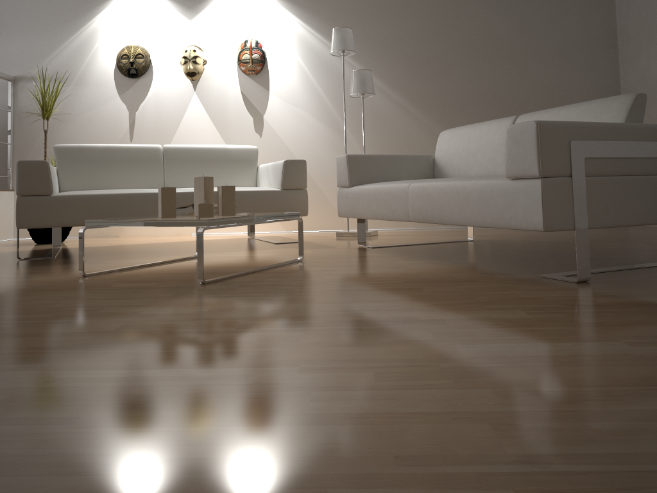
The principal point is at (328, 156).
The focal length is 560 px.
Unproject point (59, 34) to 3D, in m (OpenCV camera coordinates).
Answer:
(-2.49, -1.13, 5.20)

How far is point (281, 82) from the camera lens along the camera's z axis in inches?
201

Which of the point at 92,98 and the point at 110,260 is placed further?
the point at 92,98

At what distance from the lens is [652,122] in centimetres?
447

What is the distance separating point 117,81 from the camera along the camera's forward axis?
5.15 metres

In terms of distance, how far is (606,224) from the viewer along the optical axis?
2048 millimetres

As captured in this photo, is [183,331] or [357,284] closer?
[183,331]

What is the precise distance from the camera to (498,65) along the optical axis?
16.5 feet

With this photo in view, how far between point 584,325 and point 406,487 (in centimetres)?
91

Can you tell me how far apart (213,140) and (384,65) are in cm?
169

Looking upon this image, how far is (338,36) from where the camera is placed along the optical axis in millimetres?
4488

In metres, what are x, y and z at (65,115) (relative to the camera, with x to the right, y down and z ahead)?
(-2.41, -0.37, 5.15)

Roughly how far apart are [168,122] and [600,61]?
392 centimetres

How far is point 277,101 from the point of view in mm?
5084

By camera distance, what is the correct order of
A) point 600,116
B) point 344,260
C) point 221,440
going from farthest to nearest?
point 344,260, point 600,116, point 221,440

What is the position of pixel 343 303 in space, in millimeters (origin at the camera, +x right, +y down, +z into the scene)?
(46, 453, 1726)

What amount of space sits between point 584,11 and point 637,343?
449 centimetres

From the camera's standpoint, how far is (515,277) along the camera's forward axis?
84.3 inches

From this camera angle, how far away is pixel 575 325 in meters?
1.38

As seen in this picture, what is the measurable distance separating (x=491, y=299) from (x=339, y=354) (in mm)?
726

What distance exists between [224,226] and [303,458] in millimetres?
1641

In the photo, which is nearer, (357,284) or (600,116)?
(357,284)

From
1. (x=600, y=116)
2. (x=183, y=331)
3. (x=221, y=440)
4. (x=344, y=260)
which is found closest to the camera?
(x=221, y=440)
